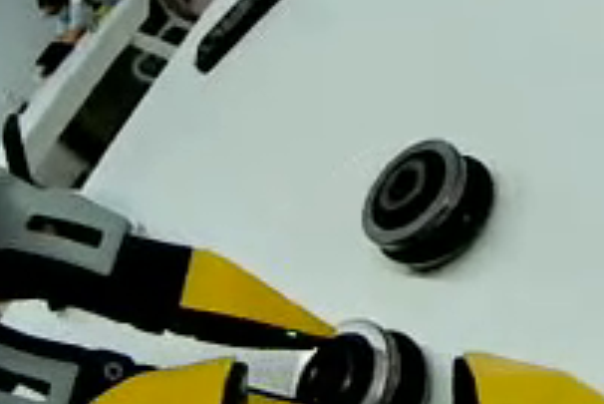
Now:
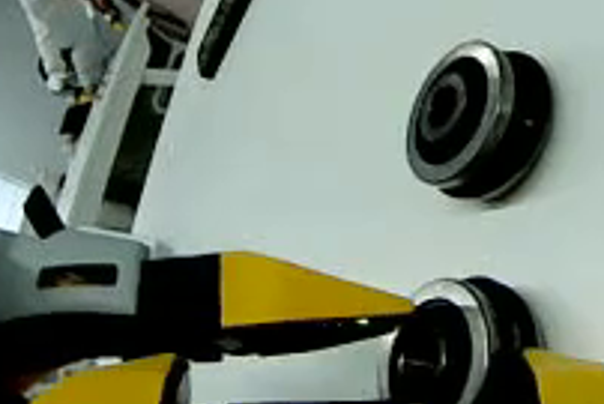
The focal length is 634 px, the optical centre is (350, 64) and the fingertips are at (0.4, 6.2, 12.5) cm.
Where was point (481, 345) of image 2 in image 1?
[380, 380]
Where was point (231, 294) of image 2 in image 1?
[194, 283]
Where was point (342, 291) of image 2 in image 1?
[282, 306]
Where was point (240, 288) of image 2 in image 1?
[202, 280]
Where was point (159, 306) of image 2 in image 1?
[129, 275]
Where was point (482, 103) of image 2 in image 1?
[435, 192]
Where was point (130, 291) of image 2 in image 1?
[108, 256]
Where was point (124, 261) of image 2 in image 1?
[109, 230]
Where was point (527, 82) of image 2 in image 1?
[475, 185]
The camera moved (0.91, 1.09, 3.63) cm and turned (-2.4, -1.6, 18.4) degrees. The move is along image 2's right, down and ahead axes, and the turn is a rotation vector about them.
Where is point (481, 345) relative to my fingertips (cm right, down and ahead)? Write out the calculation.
In image 1: (380, 380)
Lens distortion: too large to triangulate
Depth ≈ 12.5 cm
Right of the camera ≈ 2.8 cm
Down from the camera ≈ 6.1 cm
From the fingertips = (right, down, depth) - fingertips = (2.8, 6.1, 12.5) - (0.4, 6.2, 12.5) = (2.4, -0.1, 0.0) cm
Between the fingers? maybe
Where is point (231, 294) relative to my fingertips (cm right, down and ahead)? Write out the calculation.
In image 1: (194, 283)
Lens distortion: large, but it has little effect on this depth
With the camera's turn undone = (194, 283) rotated by (2.4, 1.6, -18.4) degrees = (286, 287)
Disparity in x = 286 - 231 = 55 px
Pixels from centre = 286 - 350 = -64 px
Depth = (focal length * move right - pixels from centre * move ahead) / disparity = (634 * 0.91 - (-64) * 3.63) / 55 = (576.94 - (-232.32)) / 55 = 809.26 / 55 = 14.7 cm
Right of the camera ≈ -2.9 cm
Down from the camera ≈ 5.7 cm
From the fingertips = (right, down, depth) - fingertips = (-2.9, 5.7, 14.7) - (0.4, 6.2, 12.5) = (-3.3, -0.5, 2.2) cm
Between the fingers? no
